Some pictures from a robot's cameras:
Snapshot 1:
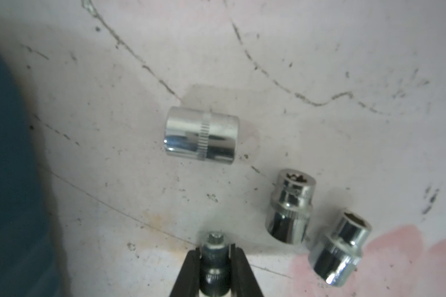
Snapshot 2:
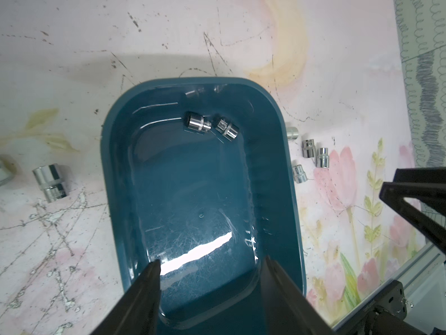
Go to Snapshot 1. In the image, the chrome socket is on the right.
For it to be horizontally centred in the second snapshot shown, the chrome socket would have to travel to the right.
